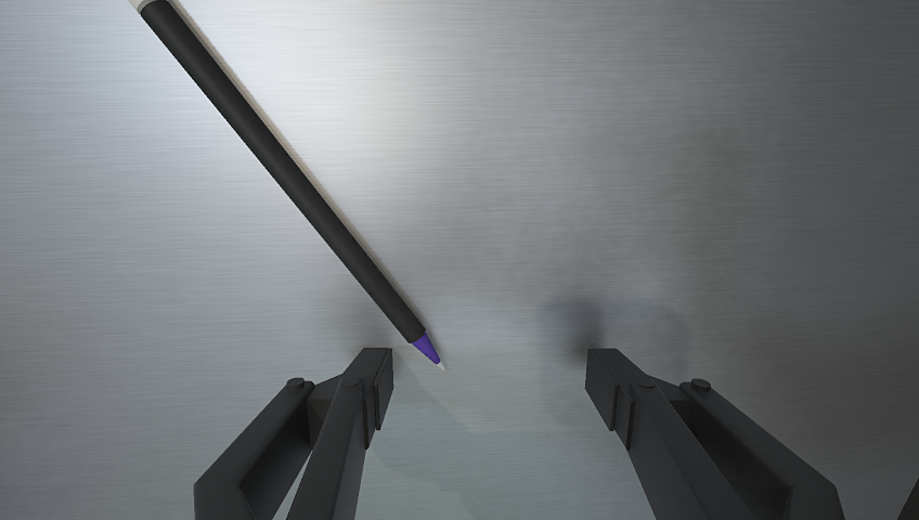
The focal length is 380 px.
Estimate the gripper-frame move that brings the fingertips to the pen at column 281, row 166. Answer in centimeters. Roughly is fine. Left 6 cm / up 7 cm / back 2 cm.
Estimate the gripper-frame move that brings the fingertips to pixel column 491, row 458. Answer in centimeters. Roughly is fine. Right 0 cm / down 5 cm / forward 1 cm.
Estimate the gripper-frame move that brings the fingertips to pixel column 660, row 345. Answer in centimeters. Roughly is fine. Right 6 cm / up 1 cm / forward 1 cm.
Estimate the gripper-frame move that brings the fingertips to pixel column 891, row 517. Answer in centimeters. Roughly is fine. Right 19 cm / down 9 cm / forward 3 cm.
